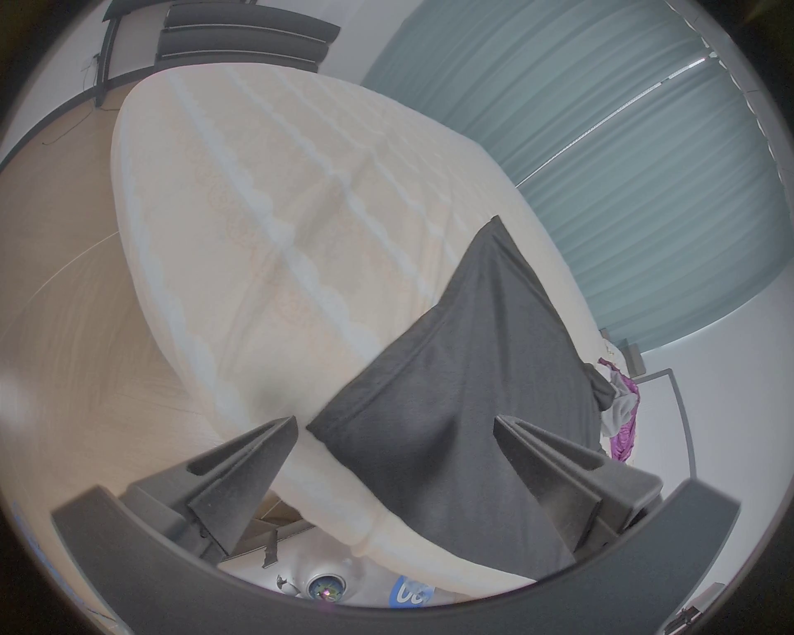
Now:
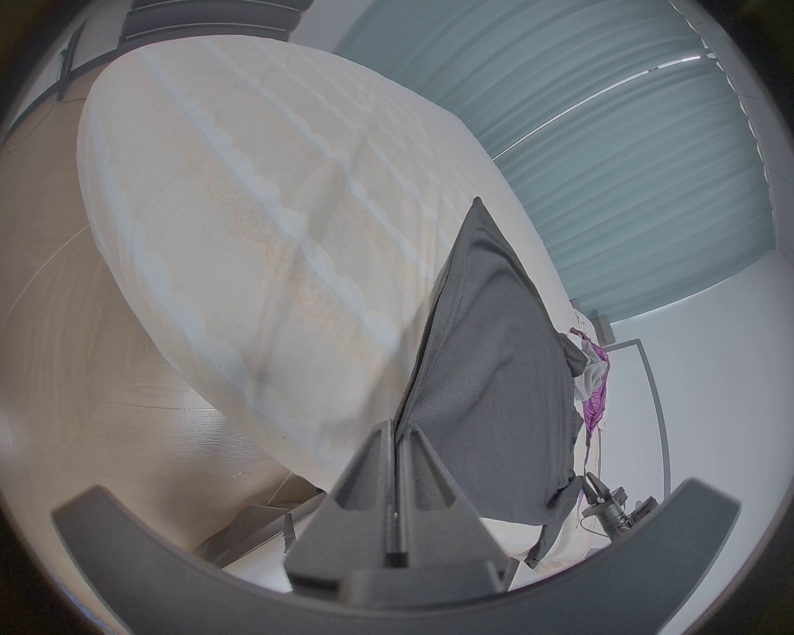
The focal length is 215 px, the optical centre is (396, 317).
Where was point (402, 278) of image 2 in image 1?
[394, 292]
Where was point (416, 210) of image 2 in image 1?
[420, 227]
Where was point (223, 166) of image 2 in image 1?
[225, 180]
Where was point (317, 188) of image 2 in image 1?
[313, 201]
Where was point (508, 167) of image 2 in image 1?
[533, 193]
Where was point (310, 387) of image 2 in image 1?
[274, 392]
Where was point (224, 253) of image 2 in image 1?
[212, 256]
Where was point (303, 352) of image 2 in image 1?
[272, 356]
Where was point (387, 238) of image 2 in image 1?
[382, 252]
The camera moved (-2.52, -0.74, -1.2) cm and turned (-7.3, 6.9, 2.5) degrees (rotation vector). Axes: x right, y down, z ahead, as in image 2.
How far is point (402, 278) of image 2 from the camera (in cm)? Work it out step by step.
In image 1: (394, 292)
Lens distortion: small
With the camera's turn undone = (394, 292) rotated by (7.3, -6.9, -2.5) degrees = (366, 264)
Parallax in x = 366 − 402 = -36 px
Pixels from centre = 366 − 396 = -30 px
Depth = (focal length × move right − pixels from centre × move ahead) ÷ parallax = (215 × (-2.52) − (-30) × (-1.2)) ÷ (-36) = (-541.8 − 36) ÷ (-36) = -577.8 ÷ (-36) = 16.0 cm
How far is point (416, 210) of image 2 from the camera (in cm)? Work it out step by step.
In image 1: (420, 227)
Lens distortion: small
With the camera's turn undone = (420, 227) rotated by (7.3, -6.9, -2.5) degrees = (390, 193)
Parallax in x = 390 − 416 = -26 px
Pixels from centre = 390 − 396 = -6 px
Depth = (focal length × move right − pixels from centre × move ahead) ÷ parallax = (215 × (-2.52) − (-6) × (-1.2)) ÷ (-26) = (-541.8 − 7.2) ÷ (-26) = -549 ÷ (-26) = 21.1 cm
